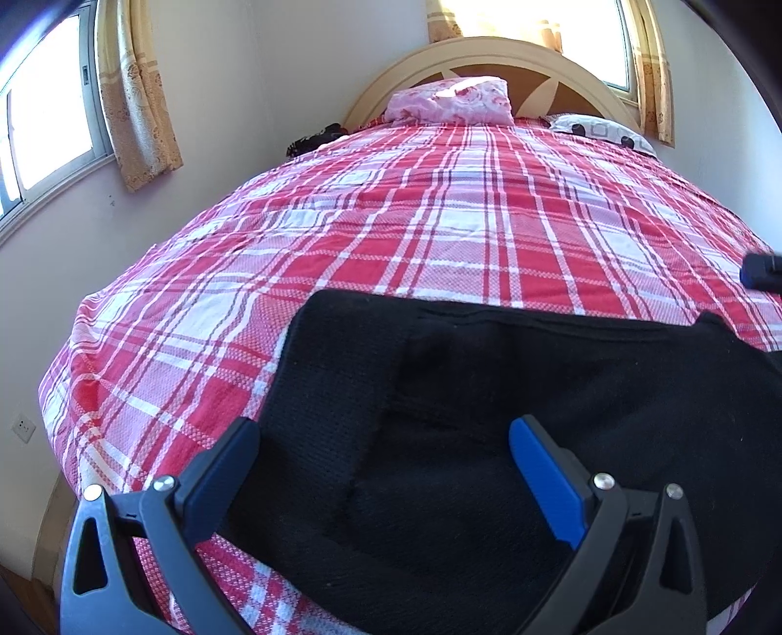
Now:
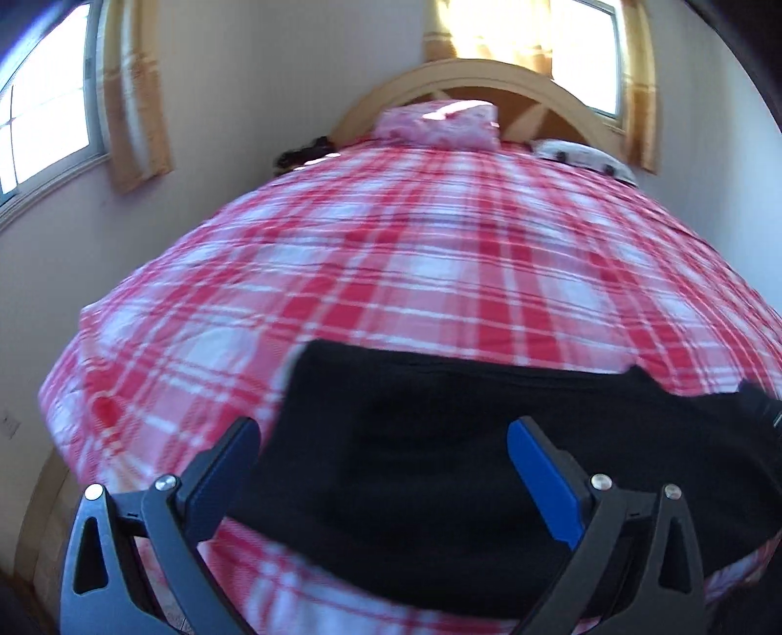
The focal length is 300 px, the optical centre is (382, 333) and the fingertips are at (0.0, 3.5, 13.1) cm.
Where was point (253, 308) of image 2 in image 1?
[255, 271]
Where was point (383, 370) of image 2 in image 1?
[407, 321]
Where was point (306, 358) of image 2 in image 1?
[310, 310]
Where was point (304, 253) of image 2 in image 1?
[314, 216]
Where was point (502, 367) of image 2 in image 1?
[558, 316]
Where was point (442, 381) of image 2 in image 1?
[483, 334]
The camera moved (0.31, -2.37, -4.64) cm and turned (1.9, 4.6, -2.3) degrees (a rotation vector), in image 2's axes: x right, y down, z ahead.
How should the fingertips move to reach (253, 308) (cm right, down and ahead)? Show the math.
Match in image 1: (255, 271)
Lens distortion: too large to triangulate
Depth by eye: about 26.4 cm
Right of the camera: about -12.1 cm
Down from the camera: about -2.4 cm
From the fingertips = (right, down, depth) - fingertips = (-12.1, -2.4, 26.4) - (0.0, 3.5, 13.1) = (-12.1, -5.9, 13.3) cm
Between the fingers? no
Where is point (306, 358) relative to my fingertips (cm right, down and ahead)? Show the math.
Match in image 1: (310, 310)
Lens distortion: small
Without the rotation = (310, 310) rotated by (-1.9, -4.6, 2.3) degrees = (285, 316)
Parallax in y = 316 - 358 = -42 px
Pixels from centre = 316 - 333 = -17 px
Depth = (focal length * move down - pixels from centre * move ahead) / parallax = (300 * (-2.37) - (-17) * (-4.64)) / (-42) = (-711 - 78.88) / (-42) = -789.88 / (-42) = 18.8 cm
Right of the camera = (x - centre x) * depth / focal length = (306 - 382) * 18.8 / 300 = -4.8 cm
Down from the camera = (y - centre y) * depth / focal length = (358 - 333) * 18.8 / 300 = 1.6 cm
From the fingertips = (right, down, depth) - fingertips = (-4.8, 1.6, 18.8) - (0.0, 3.5, 13.1) = (-4.8, -1.9, 5.7) cm
Between the fingers? no
